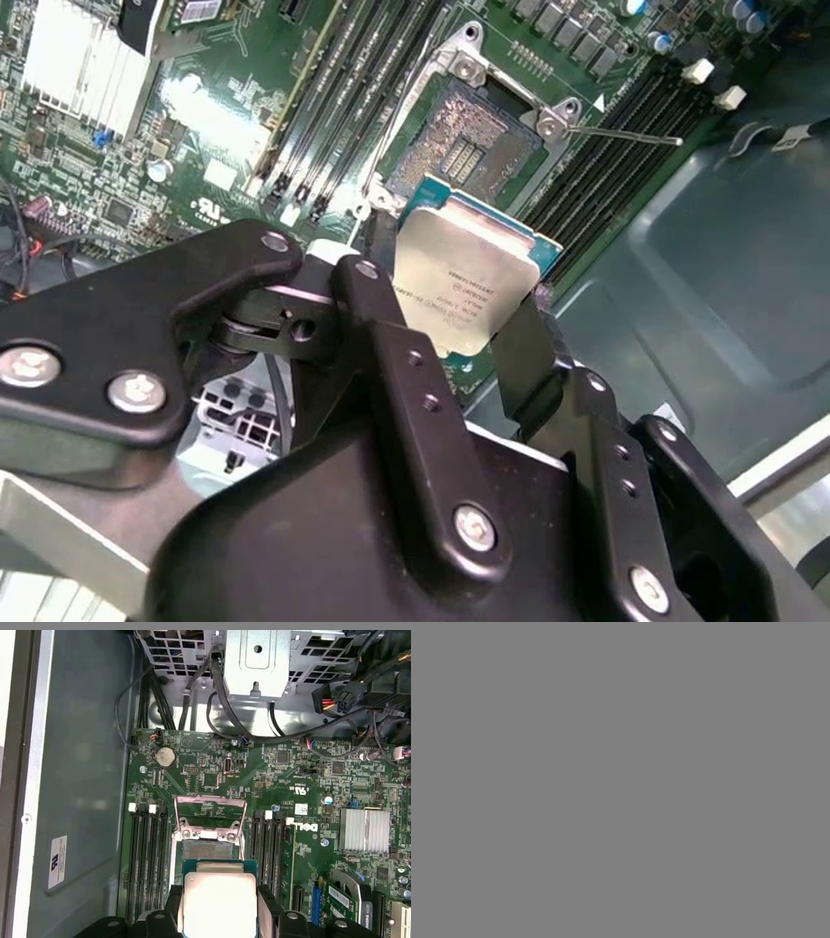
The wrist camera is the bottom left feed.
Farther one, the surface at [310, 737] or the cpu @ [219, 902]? The surface at [310, 737].
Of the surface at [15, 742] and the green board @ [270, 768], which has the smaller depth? The surface at [15, 742].
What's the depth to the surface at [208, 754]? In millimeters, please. 269 mm.
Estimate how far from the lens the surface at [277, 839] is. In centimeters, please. 26.0 cm.
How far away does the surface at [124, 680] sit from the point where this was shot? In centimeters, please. 24.8 cm.
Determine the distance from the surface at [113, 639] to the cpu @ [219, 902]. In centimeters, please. 22.4 cm.
